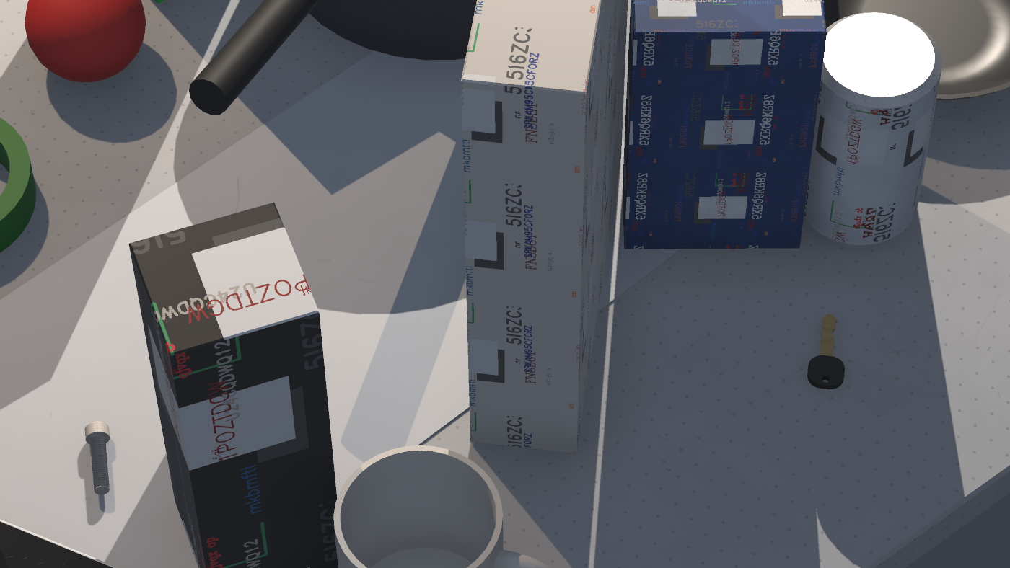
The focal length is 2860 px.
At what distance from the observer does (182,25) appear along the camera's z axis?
165.0cm

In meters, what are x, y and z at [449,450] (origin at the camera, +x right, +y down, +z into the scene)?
(-0.027, 0.079, 1.362)

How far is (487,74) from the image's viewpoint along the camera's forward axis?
124.9cm

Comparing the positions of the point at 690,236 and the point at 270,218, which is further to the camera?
the point at 690,236

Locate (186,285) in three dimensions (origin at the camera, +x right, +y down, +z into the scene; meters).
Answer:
(-0.141, 0.001, 1.266)

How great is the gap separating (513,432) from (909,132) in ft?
0.841

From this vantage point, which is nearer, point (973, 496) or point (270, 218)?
point (270, 218)

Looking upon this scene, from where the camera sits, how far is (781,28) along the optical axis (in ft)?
4.626

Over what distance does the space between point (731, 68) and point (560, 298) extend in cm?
15.8

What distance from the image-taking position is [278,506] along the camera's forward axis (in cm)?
136.5

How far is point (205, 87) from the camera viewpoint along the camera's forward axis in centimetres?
143.4

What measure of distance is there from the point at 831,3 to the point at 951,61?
78 mm

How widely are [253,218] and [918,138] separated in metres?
0.387

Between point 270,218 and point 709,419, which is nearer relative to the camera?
point 270,218

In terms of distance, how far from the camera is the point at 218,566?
1.387 m

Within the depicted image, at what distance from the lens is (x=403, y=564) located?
1426 mm

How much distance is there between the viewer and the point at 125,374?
1.500m
